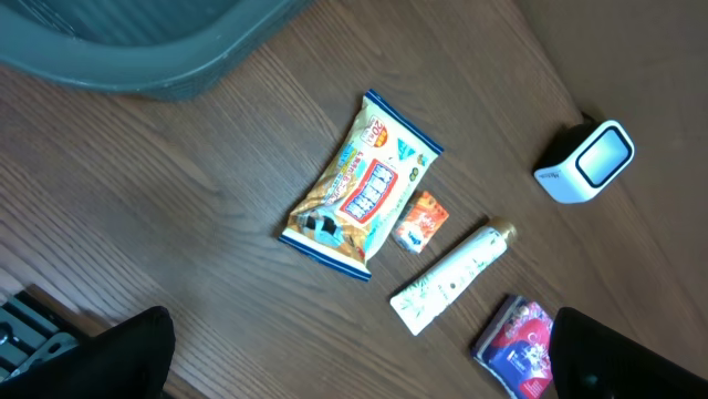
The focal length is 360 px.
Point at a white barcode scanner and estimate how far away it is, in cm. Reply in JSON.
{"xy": [589, 154], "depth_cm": 54.9}
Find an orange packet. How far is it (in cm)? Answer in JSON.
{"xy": [424, 217], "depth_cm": 49.7}
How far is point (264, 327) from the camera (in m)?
0.448
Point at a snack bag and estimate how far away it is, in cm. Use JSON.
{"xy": [343, 217], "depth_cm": 46.2}
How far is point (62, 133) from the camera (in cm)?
36.4
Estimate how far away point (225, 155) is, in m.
0.423
